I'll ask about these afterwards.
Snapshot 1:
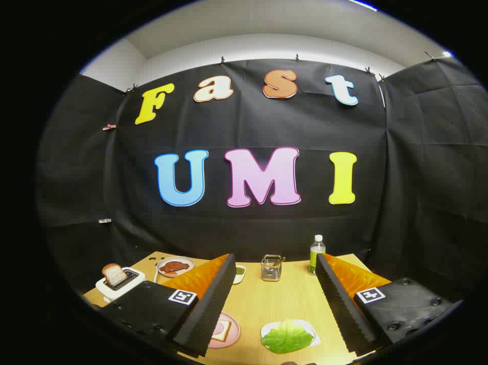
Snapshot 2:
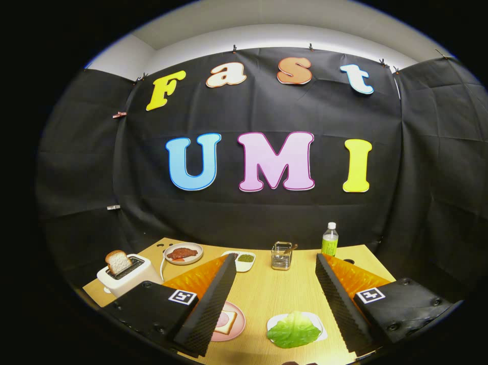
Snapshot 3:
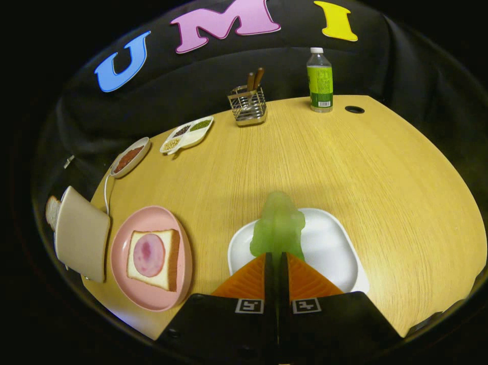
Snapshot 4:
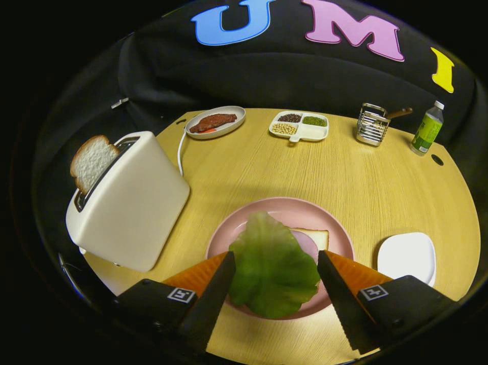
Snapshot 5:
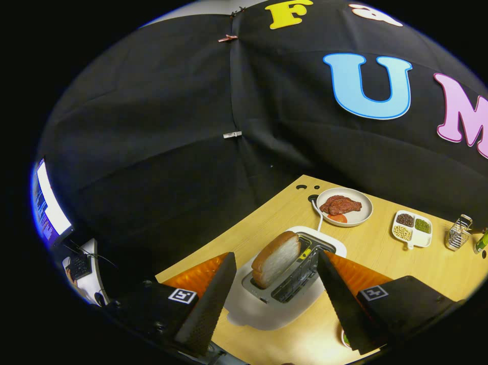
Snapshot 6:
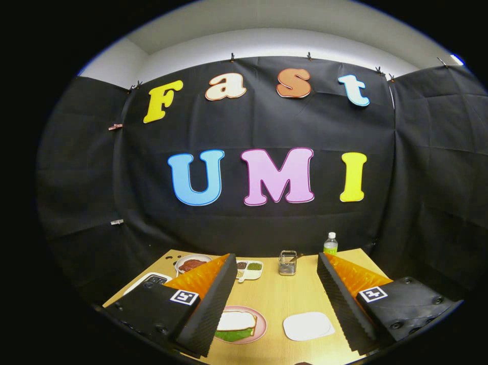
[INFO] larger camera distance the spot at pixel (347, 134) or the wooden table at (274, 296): The spot at pixel (347, 134)
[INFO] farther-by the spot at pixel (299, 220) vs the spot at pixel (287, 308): 0.421 m
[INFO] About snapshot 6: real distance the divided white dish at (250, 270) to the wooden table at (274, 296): 0.209 m
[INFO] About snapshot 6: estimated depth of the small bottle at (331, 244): 0.566 m
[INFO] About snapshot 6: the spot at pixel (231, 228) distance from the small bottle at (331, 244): 0.516 m
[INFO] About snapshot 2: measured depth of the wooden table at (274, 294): 0.413 m
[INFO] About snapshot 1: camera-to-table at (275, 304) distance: 0.404 m
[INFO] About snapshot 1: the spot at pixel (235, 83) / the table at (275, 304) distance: 1.226 m
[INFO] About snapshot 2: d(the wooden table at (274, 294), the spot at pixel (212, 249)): 0.439 m
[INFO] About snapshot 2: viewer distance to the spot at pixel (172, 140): 0.875 m
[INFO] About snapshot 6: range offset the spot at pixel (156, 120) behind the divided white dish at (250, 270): 0.260 m
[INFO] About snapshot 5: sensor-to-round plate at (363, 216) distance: 0.431 m
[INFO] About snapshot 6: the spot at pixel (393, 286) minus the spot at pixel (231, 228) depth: -0.828 m
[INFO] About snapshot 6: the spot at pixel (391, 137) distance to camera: 0.708 m
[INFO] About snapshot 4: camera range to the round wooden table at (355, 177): 0.276 m
